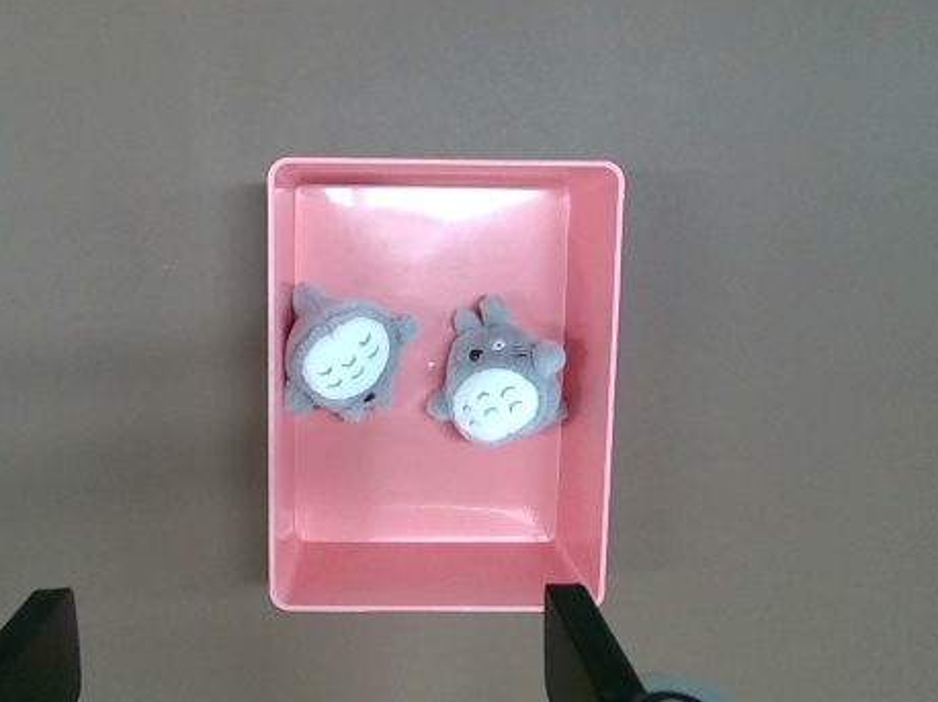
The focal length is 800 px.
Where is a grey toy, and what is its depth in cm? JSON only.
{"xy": [502, 396], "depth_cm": 58.1}
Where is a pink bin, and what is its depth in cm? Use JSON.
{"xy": [396, 514], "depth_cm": 66.3}
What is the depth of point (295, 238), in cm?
63.5
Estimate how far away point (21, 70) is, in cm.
61.5
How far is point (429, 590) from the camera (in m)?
0.594
